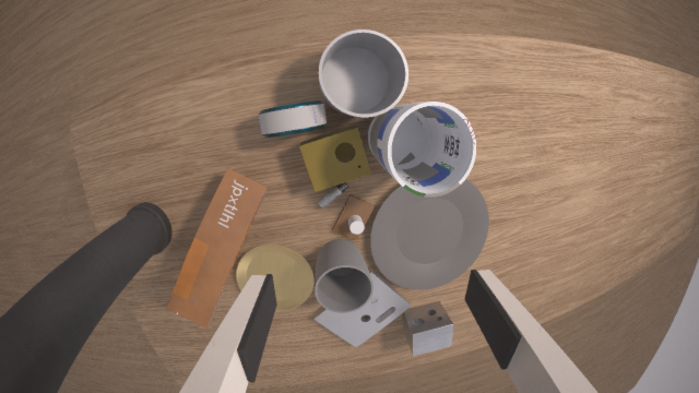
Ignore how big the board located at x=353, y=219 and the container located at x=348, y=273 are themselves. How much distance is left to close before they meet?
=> About 0.3 inches
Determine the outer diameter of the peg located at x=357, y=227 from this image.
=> About 0.8 inches
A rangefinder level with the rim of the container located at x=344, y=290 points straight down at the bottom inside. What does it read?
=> About 3.5 inches
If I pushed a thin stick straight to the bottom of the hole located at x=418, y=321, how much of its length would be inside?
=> About 0.4 inches
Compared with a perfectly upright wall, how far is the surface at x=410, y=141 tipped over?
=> About 90°
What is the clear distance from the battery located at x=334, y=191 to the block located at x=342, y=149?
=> About 0.3 inches
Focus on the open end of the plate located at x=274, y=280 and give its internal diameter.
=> About 5.0 inches
